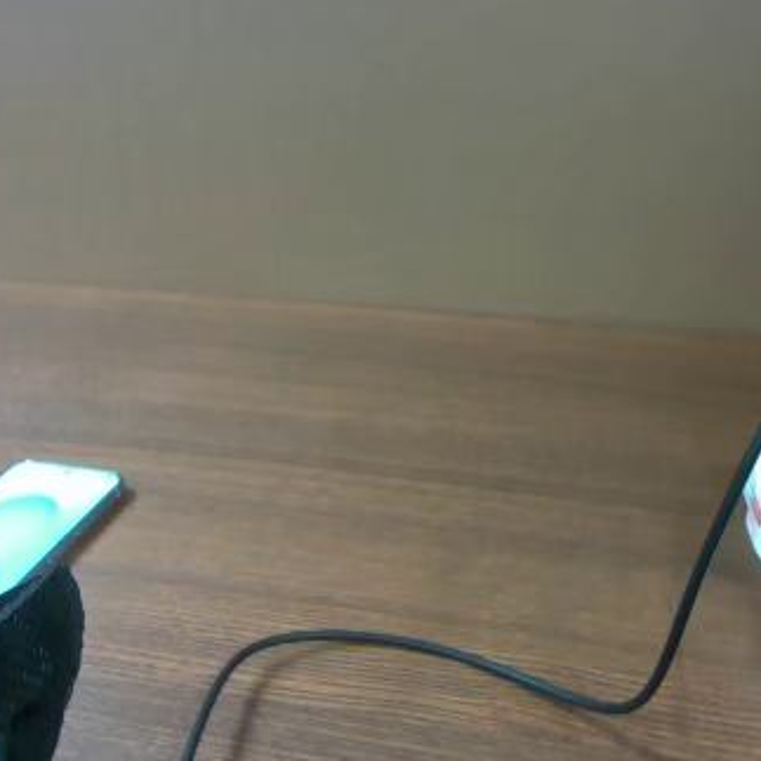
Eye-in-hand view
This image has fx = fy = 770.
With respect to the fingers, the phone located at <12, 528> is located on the left.
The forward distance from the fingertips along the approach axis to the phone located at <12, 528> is 22.5 centimetres.
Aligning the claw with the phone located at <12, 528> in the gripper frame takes 21.7 centimetres to the left and 17.0 centimetres down.
